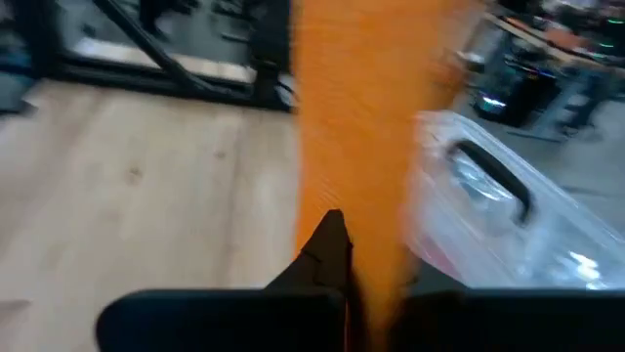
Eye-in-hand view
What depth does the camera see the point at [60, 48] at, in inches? 20.5 inches
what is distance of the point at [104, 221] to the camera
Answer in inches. 13.7 inches
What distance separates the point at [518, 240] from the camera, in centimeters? 26.8 centimeters
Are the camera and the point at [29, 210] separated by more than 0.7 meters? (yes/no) no
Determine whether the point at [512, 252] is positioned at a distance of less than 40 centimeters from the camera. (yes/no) yes
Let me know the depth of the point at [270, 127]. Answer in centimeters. 57.3 centimeters
